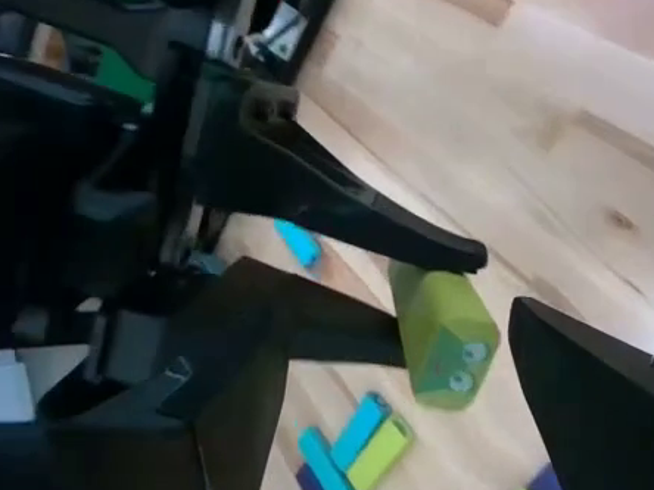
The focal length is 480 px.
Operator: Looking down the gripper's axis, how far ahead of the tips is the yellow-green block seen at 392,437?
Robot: 21.9 cm
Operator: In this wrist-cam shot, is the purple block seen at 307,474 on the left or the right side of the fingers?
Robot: left
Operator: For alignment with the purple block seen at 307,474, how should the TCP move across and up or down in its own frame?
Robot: left by 6.7 cm, down by 31.7 cm
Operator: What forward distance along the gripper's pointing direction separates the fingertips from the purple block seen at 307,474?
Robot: 25.6 cm
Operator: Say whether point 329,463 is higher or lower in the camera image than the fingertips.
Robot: lower
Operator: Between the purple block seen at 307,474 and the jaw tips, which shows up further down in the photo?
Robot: the purple block seen at 307,474
